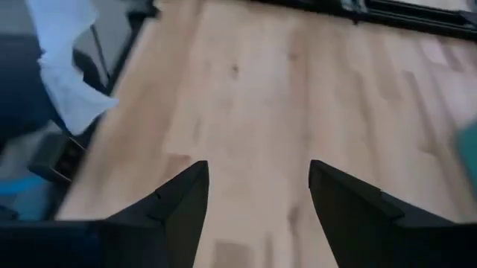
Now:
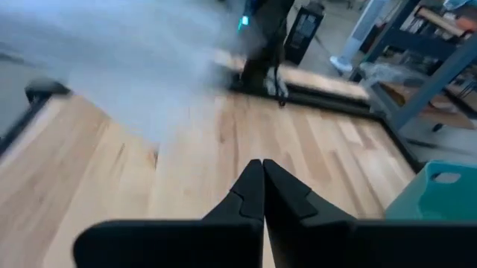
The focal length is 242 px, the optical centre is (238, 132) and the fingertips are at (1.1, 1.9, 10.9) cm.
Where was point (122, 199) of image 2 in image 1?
[213, 109]
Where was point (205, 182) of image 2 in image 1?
[279, 94]
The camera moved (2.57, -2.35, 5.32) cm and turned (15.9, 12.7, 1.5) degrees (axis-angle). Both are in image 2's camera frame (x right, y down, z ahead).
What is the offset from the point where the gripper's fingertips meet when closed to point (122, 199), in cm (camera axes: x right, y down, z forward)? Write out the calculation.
Match in image 1: (213, 109)
Lens distortion: small
Without the rotation = (213, 109) rotated by (-15.9, -12.7, -1.5) degrees = (156, 179)
Shift in x = 156 - 122 = 34 px
Pixels from centre = 156 - 238 = -82 px
Depth = (focal length * move right - pixels from centre * move ahead) / shift = (242 * 2.57 - (-82) * 5.32) / 34 = (621.94 - (-436.24)) / 34 = 1058.18 / 34 = 31.1 cm
Right of the camera = (x - centre x) * depth / focal length = (122 - 238) * 31.1 / 242 = -14.9 cm
Down from the camera = (y - centre y) * depth / focal length = (199 - 132) * 31.1 / 242 = 8.6 cm
Offset = (right, down, depth) - fingertips = (-14.9, 8.6, 31.1) - (1.1, 1.9, 10.9) = (-16.0, 6.7, 20.2) cm
Between the fingers? no
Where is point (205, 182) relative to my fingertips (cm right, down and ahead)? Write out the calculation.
Match in image 1: (279, 94)
Lens distortion: small
Without the rotation = (279, 94) rotated by (-15.9, -12.7, -1.5) degrees = (224, 162)
Shift in y = 162 - 182 = -20 px
Pixels from centre = 162 - 132 = 30 px
Depth = (focal length * move down - pixels from centre * move ahead) / shift = (242 * (-2.35) - 30 * 5.32) / (-20) = (-568.7 - 159.6) / (-20) = -728.3 / (-20) = 36.4 cm
Right of the camera = (x - centre x) * depth / focal length = (205 - 238) * 36.4 / 242 = -5.0 cm
Down from the camera = (y - centre y) * depth / focal length = (182 - 132) * 36.4 / 242 = 7.5 cm
Offset = (right, down, depth) - fingertips = (-5.0, 7.5, 36.4) - (1.1, 1.9, 10.9) = (-6.1, 5.6, 25.5) cm
Between the fingers? no
